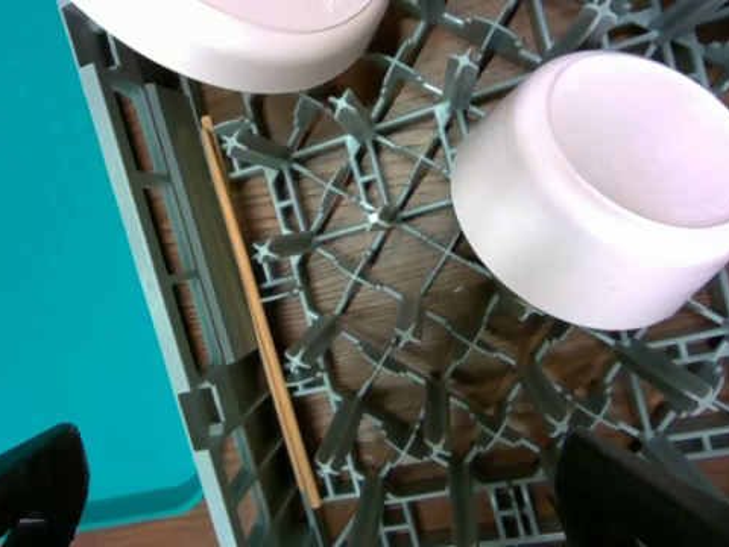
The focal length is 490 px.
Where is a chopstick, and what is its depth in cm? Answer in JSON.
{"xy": [260, 310], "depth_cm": 29.7}
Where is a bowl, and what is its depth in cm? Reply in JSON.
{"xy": [612, 192], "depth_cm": 16.7}
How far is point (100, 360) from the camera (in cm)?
35.9
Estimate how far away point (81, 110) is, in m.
0.341
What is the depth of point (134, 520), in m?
0.353
